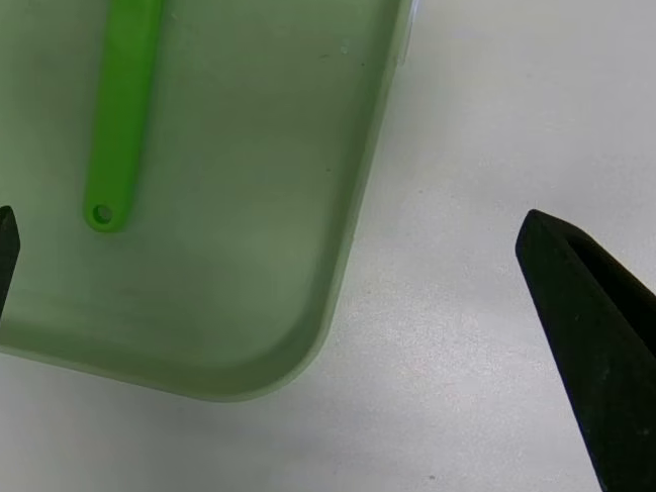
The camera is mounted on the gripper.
In camera coordinates, pixel x=481, y=75 has a depth of 198 millimeters.
Pixel x=74, y=236 lies at roughly 201 millimeters from the camera.
Looking at pixel x=553, y=397 and pixel x=381, y=36, the one further back is pixel x=553, y=397.
